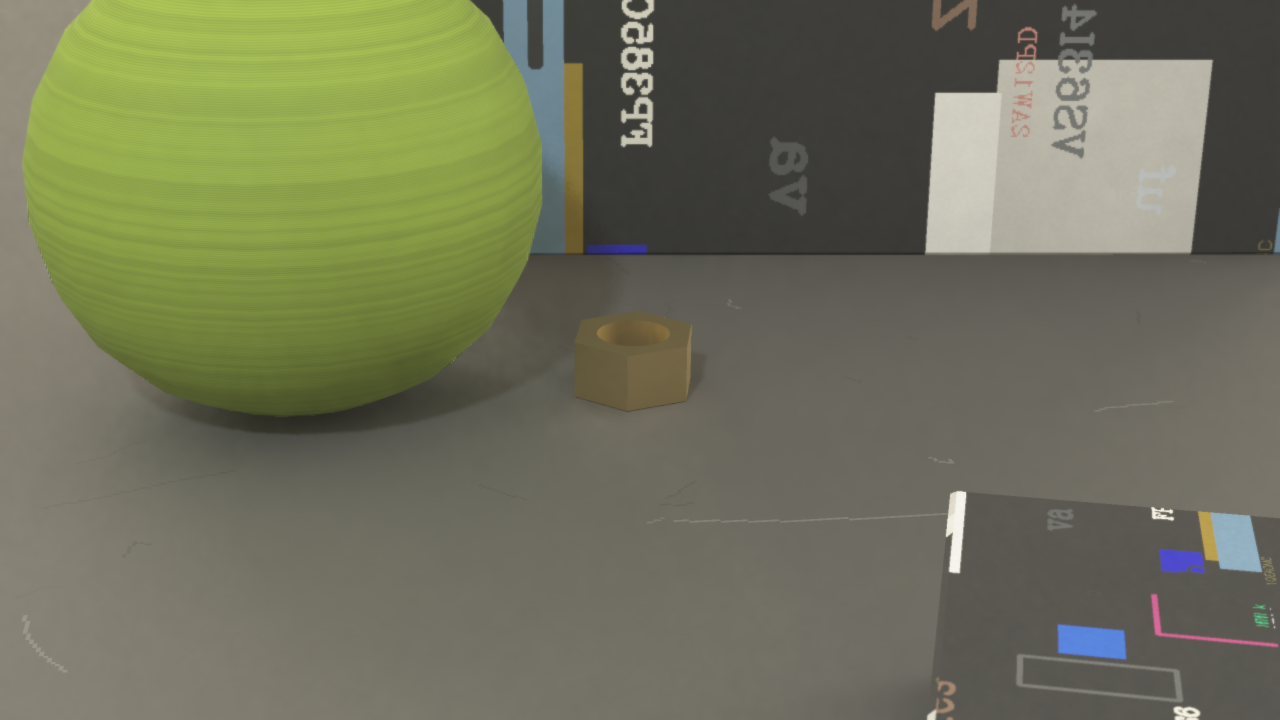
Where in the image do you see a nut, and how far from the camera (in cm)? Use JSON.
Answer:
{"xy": [632, 361], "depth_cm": 34.1}

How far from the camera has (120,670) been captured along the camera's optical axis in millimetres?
263

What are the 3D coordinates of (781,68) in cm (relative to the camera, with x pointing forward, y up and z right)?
(40.8, 5.8, 2.8)

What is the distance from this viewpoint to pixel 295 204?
298mm

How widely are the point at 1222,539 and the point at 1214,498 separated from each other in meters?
0.076

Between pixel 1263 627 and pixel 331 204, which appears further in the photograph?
pixel 331 204

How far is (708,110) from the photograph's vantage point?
1.346 ft

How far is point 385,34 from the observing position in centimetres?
30.7

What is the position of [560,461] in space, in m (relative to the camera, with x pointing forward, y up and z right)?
(0.325, -0.016, -0.013)

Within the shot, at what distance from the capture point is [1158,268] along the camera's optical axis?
41.7 centimetres

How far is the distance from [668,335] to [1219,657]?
0.502 ft

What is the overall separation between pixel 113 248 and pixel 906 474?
0.416 feet

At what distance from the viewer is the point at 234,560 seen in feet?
0.960

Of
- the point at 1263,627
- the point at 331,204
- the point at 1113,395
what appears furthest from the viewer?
the point at 1113,395

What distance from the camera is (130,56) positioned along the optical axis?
0.304 metres

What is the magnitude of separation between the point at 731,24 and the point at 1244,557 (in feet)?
0.646

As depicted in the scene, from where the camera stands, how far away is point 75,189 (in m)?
0.306

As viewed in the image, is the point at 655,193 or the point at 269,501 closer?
the point at 269,501
